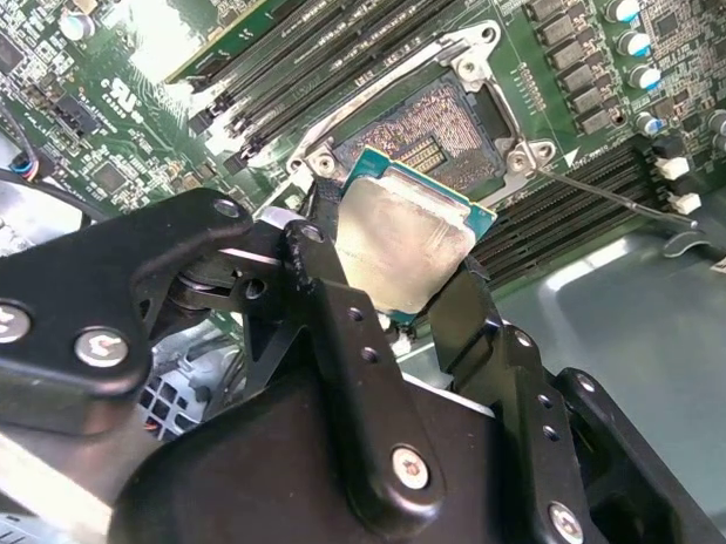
Give the depth of the spot at pixel 639,89 relative to the camera. Measure in metres. 0.189
is the spot at pixel 692,82 behind the spot at pixel 590,296 depth-wise no
Camera-to-spot at pixel 433,464 range? Measure in metres. 0.065
Looking at this photo, what's the depth of the spot at pixel 161,355? Measure in metres. 0.287
the depth at the spot at pixel 545,444? Measure in metres. 0.081
Is the spot at pixel 640,366 less than 0.1m out from the lens? no
If you stretched a string from the spot at pixel 545,444 straight to the spot at pixel 639,89, how long would it be? Measure in metres. 0.171
Between the spot at pixel 433,464 and the spot at pixel 692,82, how far is it? Measure in metres. 0.204
